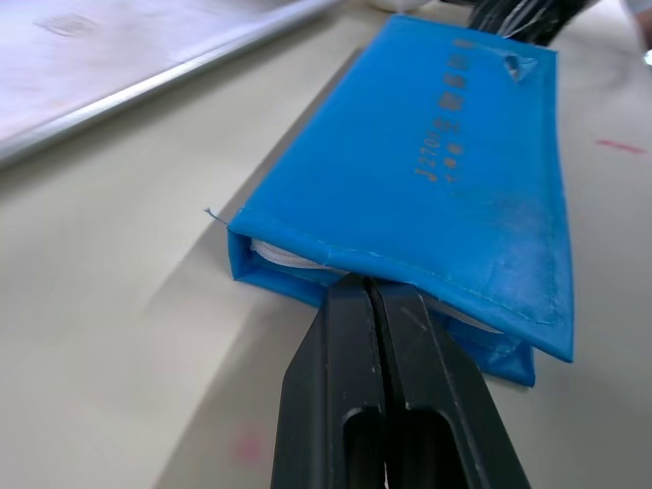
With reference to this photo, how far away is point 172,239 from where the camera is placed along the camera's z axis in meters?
0.114

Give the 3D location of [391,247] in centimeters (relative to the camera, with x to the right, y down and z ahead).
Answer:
(1.5, 0.1, 9.4)

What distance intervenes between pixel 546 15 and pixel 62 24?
25.0cm

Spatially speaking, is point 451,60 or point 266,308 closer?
point 266,308

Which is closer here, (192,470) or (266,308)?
(192,470)

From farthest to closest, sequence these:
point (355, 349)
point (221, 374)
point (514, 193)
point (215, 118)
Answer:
point (215, 118) → point (514, 193) → point (221, 374) → point (355, 349)

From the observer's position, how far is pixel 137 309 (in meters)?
0.099

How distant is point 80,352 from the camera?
89 mm

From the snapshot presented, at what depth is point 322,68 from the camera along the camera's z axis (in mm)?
195

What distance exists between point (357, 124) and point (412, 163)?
0.025m

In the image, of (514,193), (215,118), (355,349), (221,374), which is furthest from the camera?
(215,118)

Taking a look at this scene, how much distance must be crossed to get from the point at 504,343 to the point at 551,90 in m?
0.121

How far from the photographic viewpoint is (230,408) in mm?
86

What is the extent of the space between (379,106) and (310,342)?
9.8 centimetres

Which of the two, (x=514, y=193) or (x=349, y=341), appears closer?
(x=349, y=341)

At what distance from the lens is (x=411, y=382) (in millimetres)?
59

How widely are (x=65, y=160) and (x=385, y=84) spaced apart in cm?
11.5

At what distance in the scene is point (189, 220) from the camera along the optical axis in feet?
0.392

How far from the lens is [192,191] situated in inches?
5.03

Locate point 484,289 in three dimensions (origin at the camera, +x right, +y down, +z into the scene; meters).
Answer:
(0.036, 0.010, 0.090)

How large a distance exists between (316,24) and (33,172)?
17.0cm

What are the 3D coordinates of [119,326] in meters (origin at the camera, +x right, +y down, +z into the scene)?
(-0.049, 0.020, 0.095)

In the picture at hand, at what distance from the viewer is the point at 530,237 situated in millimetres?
105
